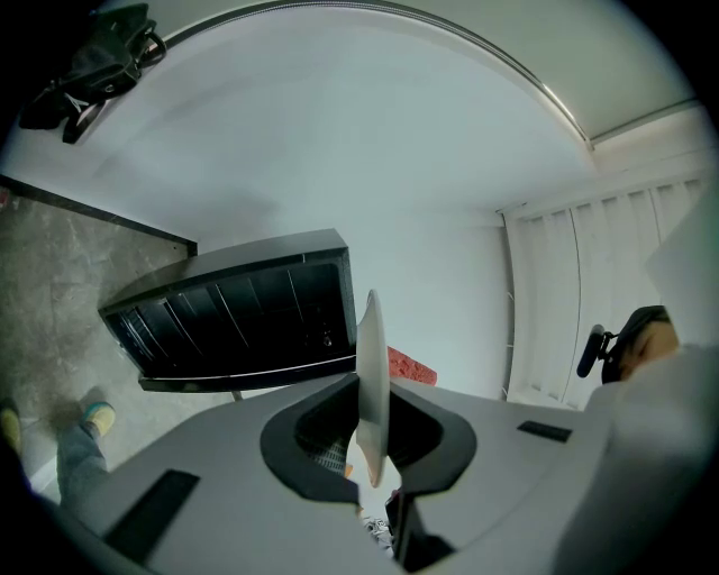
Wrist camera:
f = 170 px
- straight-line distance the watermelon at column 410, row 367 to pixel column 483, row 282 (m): 1.680
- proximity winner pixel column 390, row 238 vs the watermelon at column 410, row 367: watermelon at column 410, row 367
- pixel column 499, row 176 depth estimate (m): 0.714
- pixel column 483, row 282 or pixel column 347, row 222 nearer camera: pixel column 347, row 222
